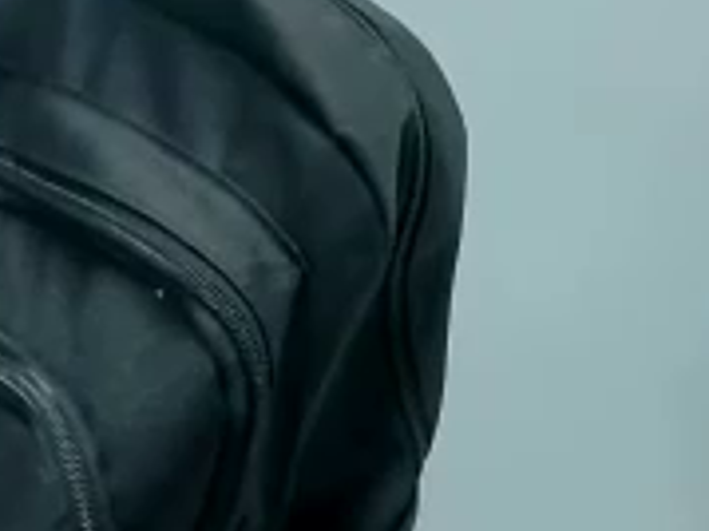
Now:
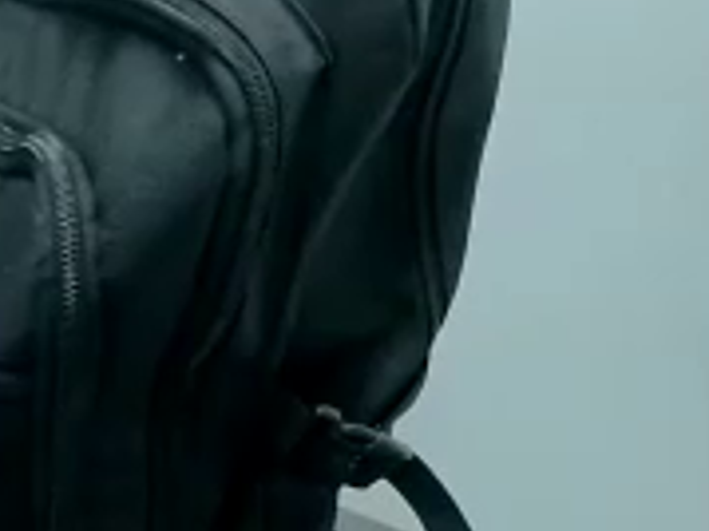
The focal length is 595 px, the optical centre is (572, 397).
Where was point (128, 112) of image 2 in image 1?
[115, 351]
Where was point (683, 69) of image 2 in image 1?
[630, 129]
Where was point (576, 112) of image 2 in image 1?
[529, 181]
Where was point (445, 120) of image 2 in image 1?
[414, 272]
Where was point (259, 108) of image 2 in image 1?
[246, 346]
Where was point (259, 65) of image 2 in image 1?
[239, 300]
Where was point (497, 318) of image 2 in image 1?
[468, 392]
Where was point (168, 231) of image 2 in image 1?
[175, 474]
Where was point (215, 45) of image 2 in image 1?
[194, 288]
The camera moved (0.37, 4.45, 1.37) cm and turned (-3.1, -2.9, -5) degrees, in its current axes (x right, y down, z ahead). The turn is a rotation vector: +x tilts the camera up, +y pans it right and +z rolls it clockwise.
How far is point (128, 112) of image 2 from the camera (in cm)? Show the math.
Match in image 1: (115, 351)
Lens distortion: too large to triangulate
Estimated depth ≈ 12.3 cm
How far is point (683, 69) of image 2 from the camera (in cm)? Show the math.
Match in image 1: (630, 129)
Lens distortion: too large to triangulate
Estimated depth ≈ 78.7 cm
